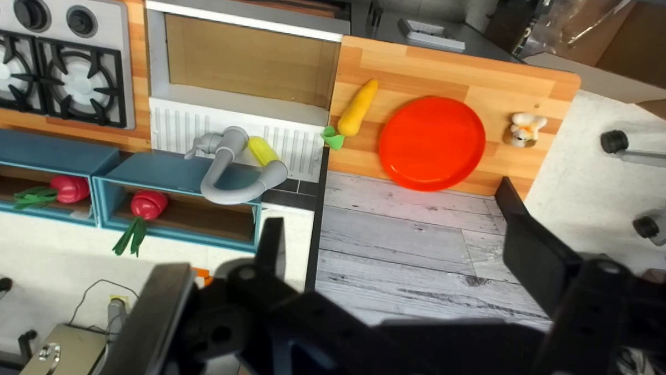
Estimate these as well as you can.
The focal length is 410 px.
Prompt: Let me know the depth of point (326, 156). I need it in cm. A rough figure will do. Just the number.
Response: 68

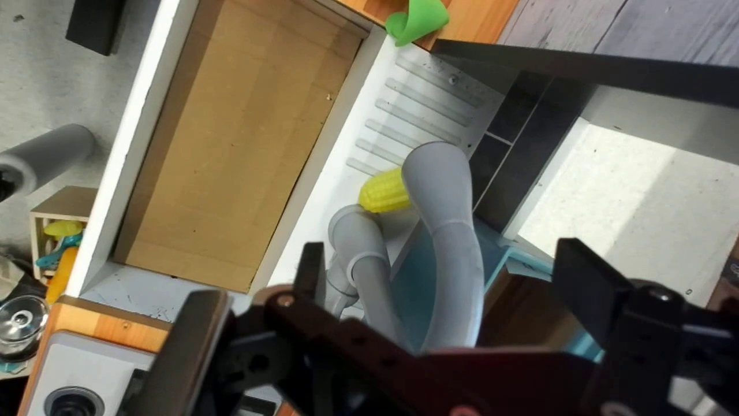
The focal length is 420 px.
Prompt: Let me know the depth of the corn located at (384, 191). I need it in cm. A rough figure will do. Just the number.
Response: 36

